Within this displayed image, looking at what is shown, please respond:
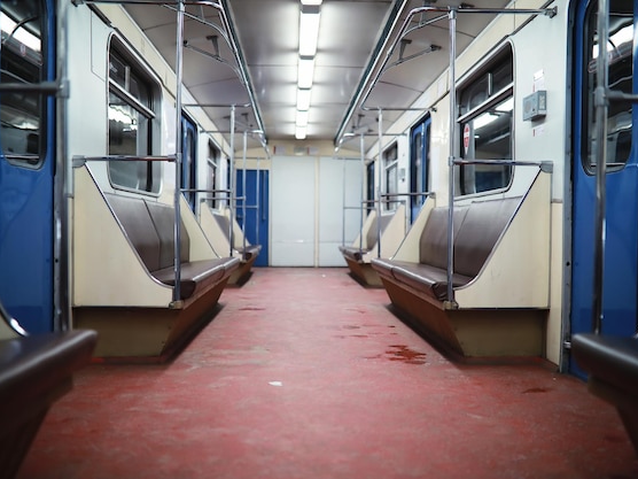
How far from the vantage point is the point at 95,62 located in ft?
13.3

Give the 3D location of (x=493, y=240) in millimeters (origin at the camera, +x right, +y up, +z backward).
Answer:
(1331, -9, -4218)

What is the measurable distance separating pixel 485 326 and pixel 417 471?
6.54 ft

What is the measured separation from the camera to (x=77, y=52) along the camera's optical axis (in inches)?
149

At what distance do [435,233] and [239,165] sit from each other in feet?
26.3

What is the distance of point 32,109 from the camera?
3380 mm

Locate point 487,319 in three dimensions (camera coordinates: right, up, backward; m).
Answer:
(1.16, -0.55, -3.82)

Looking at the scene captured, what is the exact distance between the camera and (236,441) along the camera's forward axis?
231 cm

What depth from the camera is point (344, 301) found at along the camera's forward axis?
274 inches

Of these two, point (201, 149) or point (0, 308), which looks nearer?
point (0, 308)

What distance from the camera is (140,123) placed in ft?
19.3

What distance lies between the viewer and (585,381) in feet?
10.8

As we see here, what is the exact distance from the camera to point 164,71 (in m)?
6.21

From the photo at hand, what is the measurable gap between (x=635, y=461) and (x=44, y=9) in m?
3.87

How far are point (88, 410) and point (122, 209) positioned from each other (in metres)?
1.94

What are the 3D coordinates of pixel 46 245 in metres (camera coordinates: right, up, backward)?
(-1.68, -0.04, -3.44)

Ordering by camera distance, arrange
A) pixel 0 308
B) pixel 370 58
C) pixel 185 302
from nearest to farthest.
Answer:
1. pixel 0 308
2. pixel 185 302
3. pixel 370 58

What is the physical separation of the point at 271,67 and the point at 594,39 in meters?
4.44

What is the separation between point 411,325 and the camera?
5.22m

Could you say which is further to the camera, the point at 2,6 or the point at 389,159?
the point at 389,159

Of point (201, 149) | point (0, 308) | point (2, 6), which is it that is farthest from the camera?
point (201, 149)

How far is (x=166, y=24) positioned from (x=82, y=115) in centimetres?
181

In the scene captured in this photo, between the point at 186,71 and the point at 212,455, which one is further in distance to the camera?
the point at 186,71
